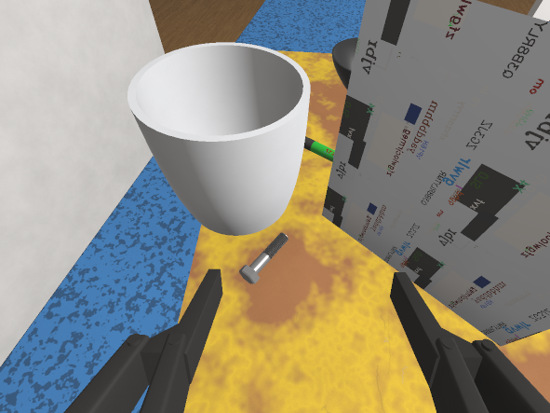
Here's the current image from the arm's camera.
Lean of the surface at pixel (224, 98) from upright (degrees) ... 2
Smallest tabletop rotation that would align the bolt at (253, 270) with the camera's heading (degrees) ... 40
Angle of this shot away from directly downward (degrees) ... 37
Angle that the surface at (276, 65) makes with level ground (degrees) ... 90
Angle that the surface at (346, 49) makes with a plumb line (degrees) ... 24
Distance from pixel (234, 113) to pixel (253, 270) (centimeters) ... 12.4
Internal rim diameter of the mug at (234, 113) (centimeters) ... 9.1
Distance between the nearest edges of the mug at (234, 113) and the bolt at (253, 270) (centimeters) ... 1.1
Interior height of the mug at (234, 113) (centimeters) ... 9.6
